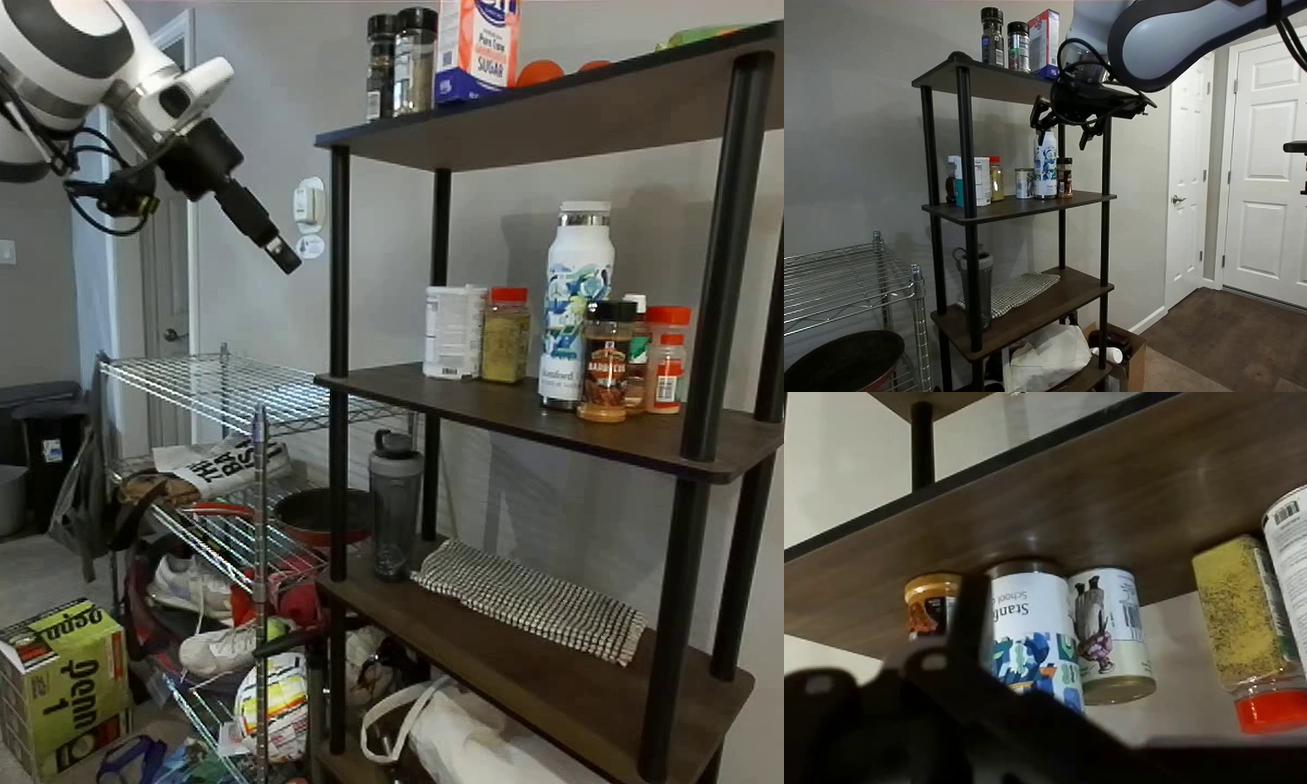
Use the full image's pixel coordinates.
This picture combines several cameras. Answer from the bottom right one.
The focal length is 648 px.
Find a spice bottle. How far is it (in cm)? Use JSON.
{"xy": [1244, 608], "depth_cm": 49.8}
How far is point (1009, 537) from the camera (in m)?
0.478
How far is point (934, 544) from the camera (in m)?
0.474
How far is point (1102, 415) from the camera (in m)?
0.374
